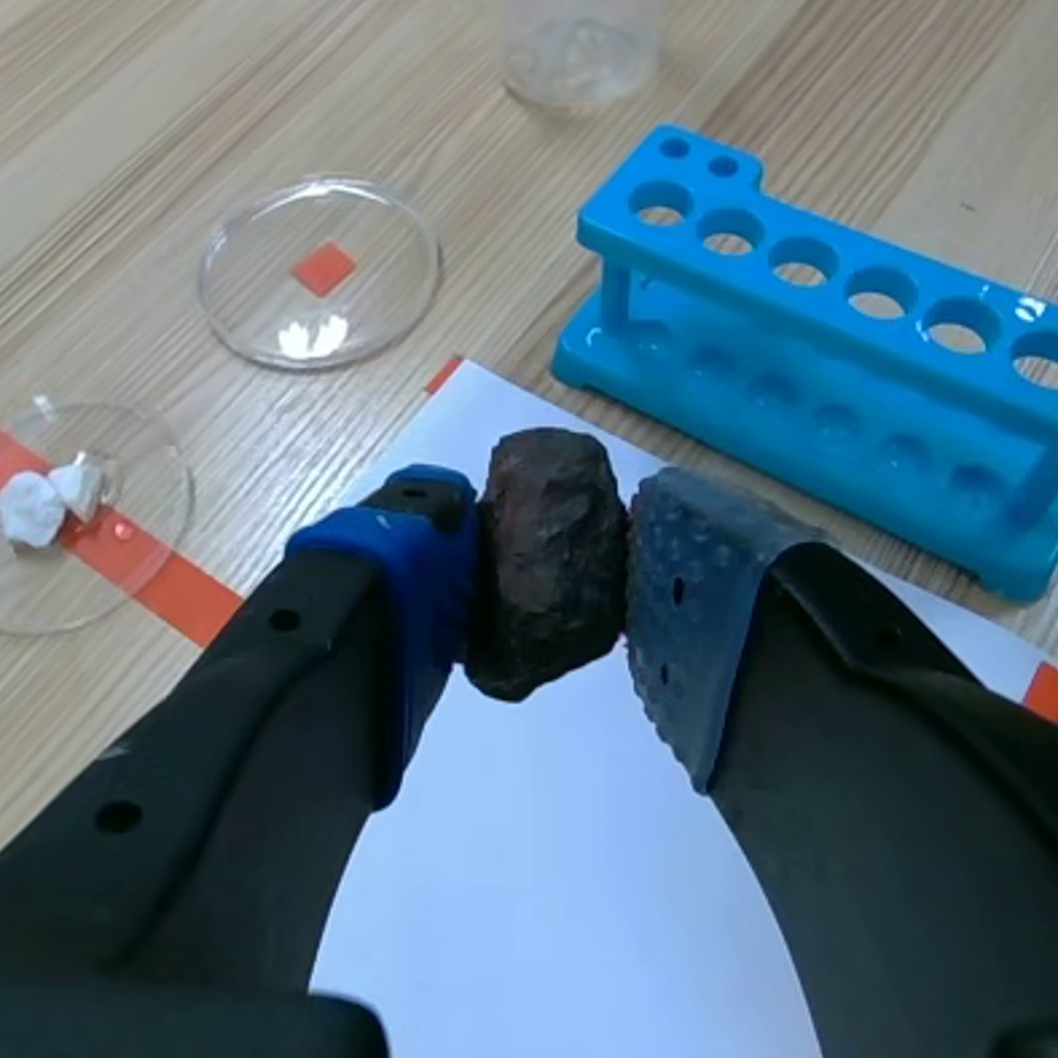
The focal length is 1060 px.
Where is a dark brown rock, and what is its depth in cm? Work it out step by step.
Pixel: (551, 557)
Edge pixels: (481, 560), (623, 573)
Apparent size = √((623 - 481)² + (573 - 560)²) = 143 px
Real size ≈ 1.6 cm
Distance from the camera = focal length × real size / apparent size = 1060 × 1.6 / 143 = 11.9 cm
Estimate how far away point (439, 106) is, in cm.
44.7
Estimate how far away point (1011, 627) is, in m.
0.30
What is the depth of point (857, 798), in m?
0.09
